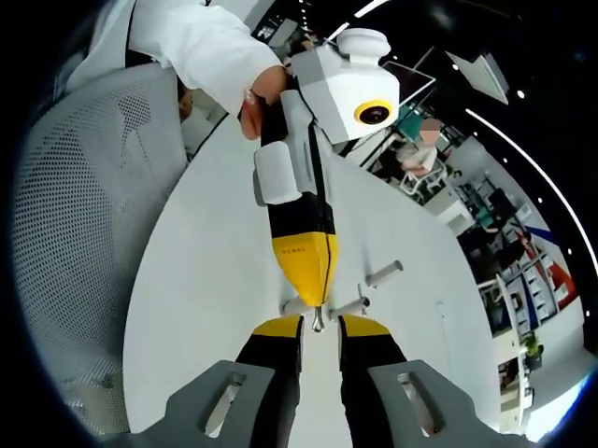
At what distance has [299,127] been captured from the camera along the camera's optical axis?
0.336ft

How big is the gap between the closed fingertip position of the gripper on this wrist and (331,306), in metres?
0.13

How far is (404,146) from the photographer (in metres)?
1.97

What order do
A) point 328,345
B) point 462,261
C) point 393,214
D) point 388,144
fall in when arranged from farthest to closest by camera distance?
point 388,144 > point 462,261 > point 393,214 > point 328,345

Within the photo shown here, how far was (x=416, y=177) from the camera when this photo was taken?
80.46 inches

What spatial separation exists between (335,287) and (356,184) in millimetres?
323

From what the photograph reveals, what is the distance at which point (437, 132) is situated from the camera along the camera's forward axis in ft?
4.83

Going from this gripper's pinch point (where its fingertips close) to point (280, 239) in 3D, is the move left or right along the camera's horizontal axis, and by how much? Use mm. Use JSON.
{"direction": "left", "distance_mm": 20}

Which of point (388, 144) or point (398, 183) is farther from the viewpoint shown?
point (398, 183)

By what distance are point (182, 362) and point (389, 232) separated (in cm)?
46.2

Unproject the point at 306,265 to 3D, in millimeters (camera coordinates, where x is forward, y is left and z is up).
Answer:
(104, 2, -19)

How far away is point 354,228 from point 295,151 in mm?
301

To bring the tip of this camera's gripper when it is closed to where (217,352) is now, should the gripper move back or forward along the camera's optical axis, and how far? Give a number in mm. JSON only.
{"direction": "forward", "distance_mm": 21}

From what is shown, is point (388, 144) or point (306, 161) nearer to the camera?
point (306, 161)

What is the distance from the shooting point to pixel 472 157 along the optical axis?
145.97 inches

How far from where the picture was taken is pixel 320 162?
142mm

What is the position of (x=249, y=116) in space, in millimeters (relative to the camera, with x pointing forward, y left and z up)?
(131, 48, 87)

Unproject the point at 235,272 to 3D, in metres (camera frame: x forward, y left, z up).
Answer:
(0.209, 0.084, -0.049)

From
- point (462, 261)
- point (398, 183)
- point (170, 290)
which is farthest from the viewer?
point (398, 183)

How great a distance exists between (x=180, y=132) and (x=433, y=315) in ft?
1.95

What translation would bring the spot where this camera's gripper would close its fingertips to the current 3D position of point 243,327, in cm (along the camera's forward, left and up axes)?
(5.1, 7.2, -3.8)

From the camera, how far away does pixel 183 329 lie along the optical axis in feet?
0.46

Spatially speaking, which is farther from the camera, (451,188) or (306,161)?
(451,188)

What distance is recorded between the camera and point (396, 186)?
213.9 cm

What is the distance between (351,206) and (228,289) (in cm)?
31.2

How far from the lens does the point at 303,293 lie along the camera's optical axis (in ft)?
0.36

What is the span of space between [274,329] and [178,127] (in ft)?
0.94
